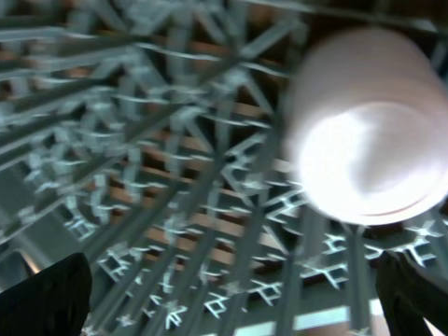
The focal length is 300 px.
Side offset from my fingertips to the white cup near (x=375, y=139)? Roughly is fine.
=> right: 5 cm
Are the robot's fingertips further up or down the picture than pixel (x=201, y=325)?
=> up
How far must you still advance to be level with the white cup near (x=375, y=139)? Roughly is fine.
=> 3 cm
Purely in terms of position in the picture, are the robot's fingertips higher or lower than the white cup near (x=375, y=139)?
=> lower
